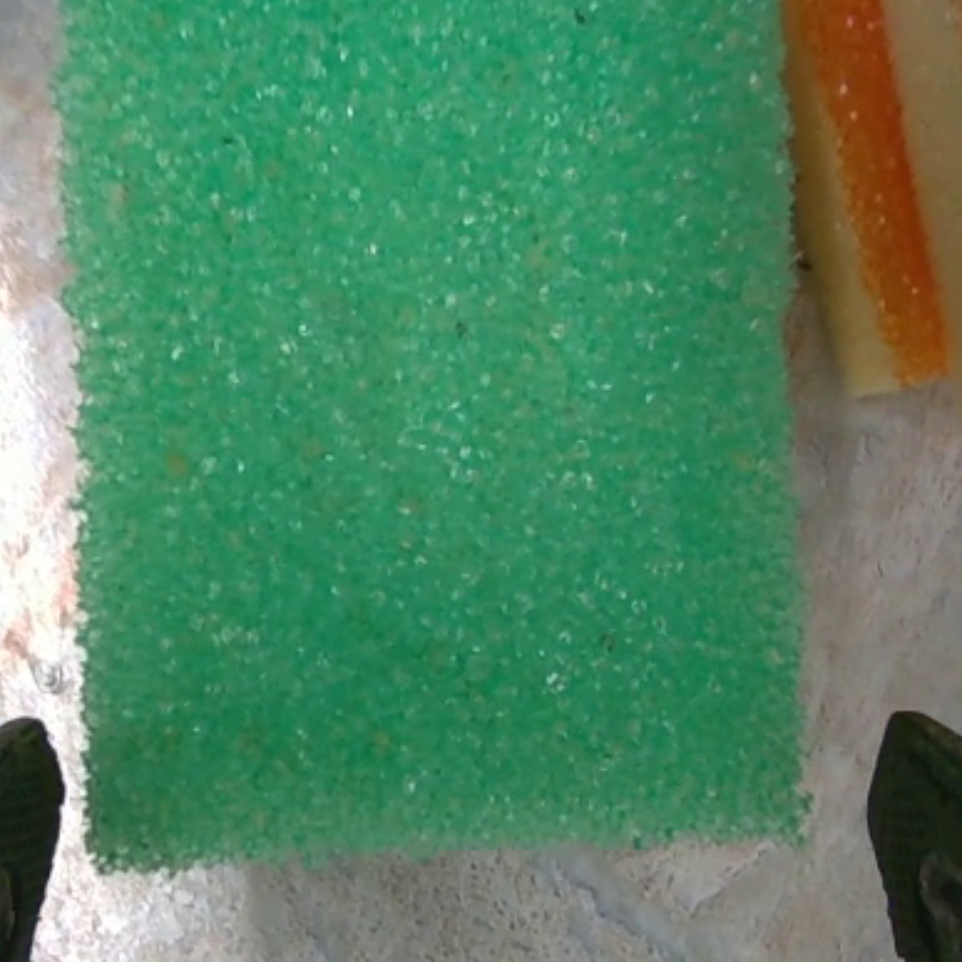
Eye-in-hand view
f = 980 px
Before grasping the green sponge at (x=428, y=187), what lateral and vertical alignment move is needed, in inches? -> left 0.2in, up 2.1in
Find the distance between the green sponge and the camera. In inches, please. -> 3.4in
